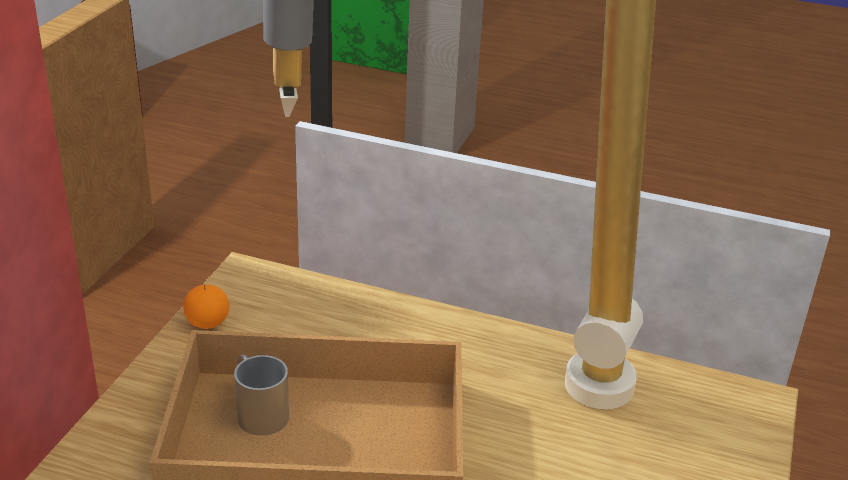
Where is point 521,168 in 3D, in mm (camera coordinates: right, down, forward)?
(170, -125, 1917)

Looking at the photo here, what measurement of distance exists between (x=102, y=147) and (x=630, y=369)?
2054mm

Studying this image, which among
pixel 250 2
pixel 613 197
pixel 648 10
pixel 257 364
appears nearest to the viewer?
pixel 648 10

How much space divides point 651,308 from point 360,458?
2.380 ft

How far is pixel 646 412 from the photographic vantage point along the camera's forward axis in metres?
1.552

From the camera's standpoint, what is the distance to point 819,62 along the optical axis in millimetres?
4881

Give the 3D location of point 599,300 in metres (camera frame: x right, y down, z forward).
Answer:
(0.236, 0.082, 1.481)

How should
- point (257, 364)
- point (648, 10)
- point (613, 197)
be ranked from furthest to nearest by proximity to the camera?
1. point (257, 364)
2. point (613, 197)
3. point (648, 10)

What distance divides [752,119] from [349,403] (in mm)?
3254

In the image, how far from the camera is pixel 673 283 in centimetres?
191.7

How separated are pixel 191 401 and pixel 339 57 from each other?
329.4 cm

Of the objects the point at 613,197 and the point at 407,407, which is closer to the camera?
the point at 613,197

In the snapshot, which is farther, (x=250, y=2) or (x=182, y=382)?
(x=250, y=2)

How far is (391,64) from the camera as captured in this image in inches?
181.10

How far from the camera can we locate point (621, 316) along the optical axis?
1.489 meters

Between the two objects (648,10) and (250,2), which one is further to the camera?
(250,2)

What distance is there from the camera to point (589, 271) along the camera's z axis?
1963 mm

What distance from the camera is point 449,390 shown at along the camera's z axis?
5.150 feet

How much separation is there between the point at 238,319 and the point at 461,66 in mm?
2310

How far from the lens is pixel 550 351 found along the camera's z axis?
1.657 m

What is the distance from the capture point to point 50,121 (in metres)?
1.834

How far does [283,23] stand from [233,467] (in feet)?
1.925

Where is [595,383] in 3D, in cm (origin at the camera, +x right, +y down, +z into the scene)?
(24.1, 20.2, 154.6)
